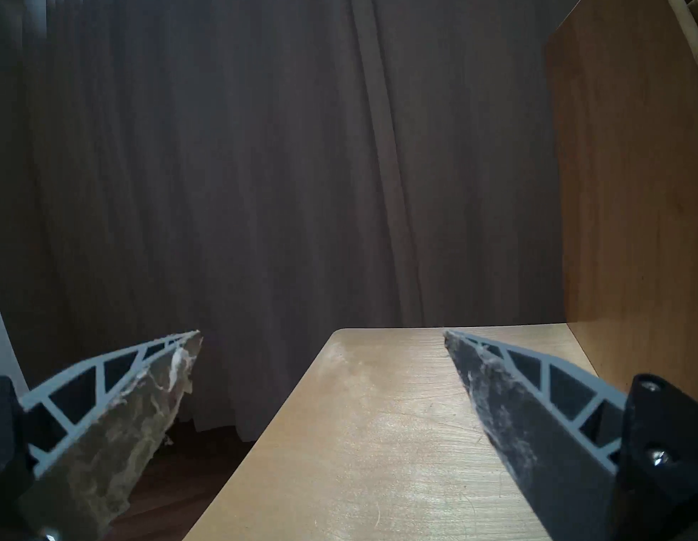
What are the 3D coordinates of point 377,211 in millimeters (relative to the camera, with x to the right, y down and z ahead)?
(92, -178, 1051)

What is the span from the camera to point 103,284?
1422 millimetres

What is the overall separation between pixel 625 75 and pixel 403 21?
0.870 meters

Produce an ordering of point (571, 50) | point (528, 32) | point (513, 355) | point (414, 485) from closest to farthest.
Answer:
point (513, 355)
point (414, 485)
point (571, 50)
point (528, 32)

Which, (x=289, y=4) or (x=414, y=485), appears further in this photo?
(x=289, y=4)

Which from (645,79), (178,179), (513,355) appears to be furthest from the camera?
(178,179)

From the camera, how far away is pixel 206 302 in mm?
1303

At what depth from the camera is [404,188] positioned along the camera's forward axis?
1.016 metres

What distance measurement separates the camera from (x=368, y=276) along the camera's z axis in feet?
3.655

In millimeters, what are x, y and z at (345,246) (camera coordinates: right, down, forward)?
(-8, -75, 1106)

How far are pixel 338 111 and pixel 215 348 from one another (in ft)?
3.231

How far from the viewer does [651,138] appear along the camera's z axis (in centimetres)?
21.1

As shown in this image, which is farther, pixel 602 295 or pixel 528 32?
pixel 528 32

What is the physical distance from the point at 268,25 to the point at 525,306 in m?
1.172

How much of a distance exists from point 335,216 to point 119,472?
104.4 cm

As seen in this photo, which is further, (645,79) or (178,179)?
(178,179)

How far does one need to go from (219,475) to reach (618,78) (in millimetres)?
1563

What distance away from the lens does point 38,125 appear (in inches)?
52.31

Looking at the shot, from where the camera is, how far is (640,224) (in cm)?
25.1

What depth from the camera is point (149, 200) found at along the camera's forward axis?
124.1 centimetres

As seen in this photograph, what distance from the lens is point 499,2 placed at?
0.823 meters

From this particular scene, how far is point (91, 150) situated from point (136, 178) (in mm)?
292

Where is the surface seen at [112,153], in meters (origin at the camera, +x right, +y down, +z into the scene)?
(-0.939, -0.456, 1.229)
